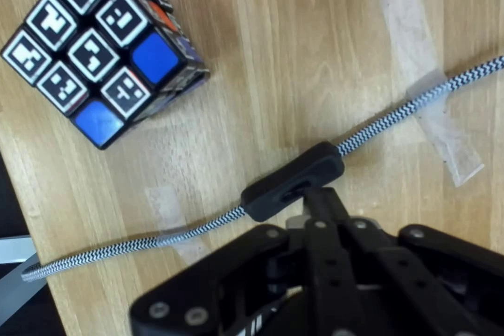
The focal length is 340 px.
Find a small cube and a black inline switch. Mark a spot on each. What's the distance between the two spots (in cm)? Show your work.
Small cube: pixel (103, 52), depth ≈ 12.9 cm
Black inline switch: pixel (317, 167), depth ≈ 17.6 cm
Difference across the image ≈ 9.8 cm
Depth difference = 17.6 - 12.9 = 4.7 cm
Total distance = √(difference across the image² + depth difference²) = √(9.8² + 4.7²) = 10.9 cm
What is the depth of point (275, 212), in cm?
18.7
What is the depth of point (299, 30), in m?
0.17
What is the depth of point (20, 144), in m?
0.20
